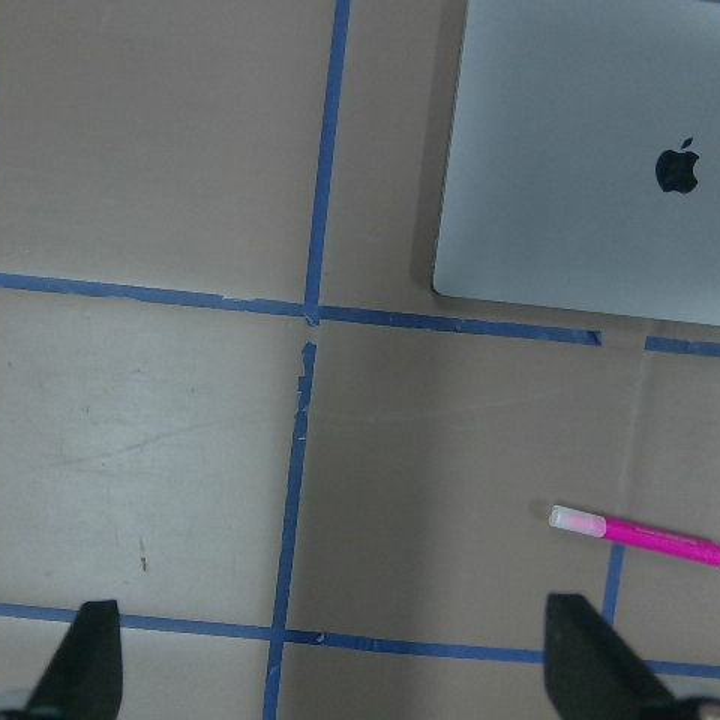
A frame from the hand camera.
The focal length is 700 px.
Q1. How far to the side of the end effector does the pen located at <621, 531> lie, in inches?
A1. 9.2 in to the right

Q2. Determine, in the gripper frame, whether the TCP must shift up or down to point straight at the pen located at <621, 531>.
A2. down

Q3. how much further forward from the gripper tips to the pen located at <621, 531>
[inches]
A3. 13.0 in

